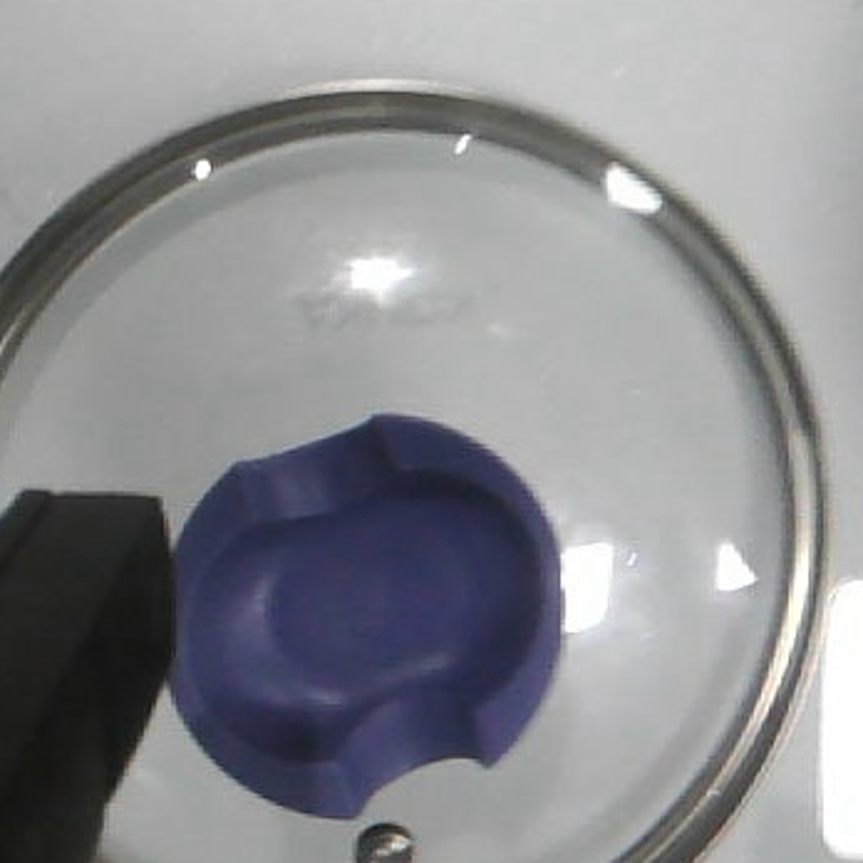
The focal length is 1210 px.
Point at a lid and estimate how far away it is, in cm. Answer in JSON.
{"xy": [368, 308], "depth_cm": 23.7}
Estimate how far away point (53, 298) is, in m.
0.232
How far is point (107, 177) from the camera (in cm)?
23.1
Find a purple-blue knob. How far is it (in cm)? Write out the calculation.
Location: (368, 621)
Edge pixels: (304, 445), (415, 767)
Apparent span = sqrt((415 - 304)^2 + (767 - 445)^2) = 341 px
Real span ≈ 5.2 cm
Distance from the camera = focal length * real span / apparent span = 1210 * 5.2 / 341 = 18.5 cm
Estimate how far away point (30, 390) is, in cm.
23.3
